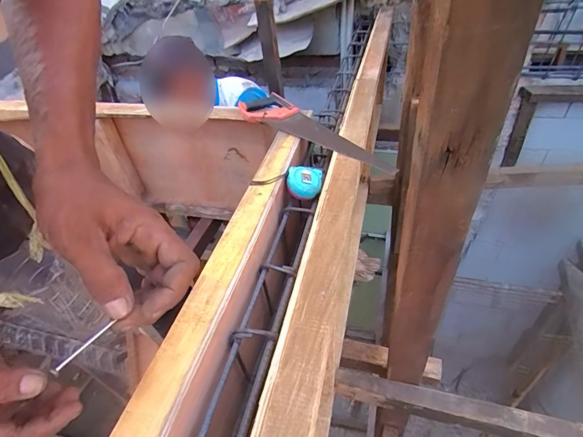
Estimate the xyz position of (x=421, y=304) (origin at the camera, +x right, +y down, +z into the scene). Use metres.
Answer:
(0.204, 0.135, 0.551)

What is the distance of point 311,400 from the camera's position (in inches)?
16.87

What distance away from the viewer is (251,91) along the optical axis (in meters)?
1.33

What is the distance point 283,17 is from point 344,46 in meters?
0.32

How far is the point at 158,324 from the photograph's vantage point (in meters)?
0.89

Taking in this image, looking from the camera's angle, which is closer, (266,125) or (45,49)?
(45,49)

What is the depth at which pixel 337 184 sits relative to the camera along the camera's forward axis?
72.4 centimetres

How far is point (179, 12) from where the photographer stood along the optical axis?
70.02 inches

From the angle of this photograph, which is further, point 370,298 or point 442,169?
point 370,298

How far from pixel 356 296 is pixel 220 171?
1475 mm

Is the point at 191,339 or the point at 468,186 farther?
the point at 191,339

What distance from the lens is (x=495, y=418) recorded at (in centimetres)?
68.8

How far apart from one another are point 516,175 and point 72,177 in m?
1.34

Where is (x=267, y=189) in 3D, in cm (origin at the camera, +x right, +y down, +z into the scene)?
(-5.1, -6.2, 73.9)

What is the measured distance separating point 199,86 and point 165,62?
24.3cm

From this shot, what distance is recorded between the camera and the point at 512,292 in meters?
2.08

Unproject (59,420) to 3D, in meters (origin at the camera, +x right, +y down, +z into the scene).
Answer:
(-0.191, 0.166, 0.289)

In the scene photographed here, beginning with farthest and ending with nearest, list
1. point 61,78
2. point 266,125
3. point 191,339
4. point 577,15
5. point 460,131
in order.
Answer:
point 577,15, point 266,125, point 191,339, point 460,131, point 61,78

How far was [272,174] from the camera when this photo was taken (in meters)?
0.77

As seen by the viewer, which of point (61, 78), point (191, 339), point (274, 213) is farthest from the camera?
point (274, 213)

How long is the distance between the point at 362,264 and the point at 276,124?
2.249ft

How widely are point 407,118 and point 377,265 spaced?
1.886 ft

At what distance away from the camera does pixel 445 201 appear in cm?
40.7
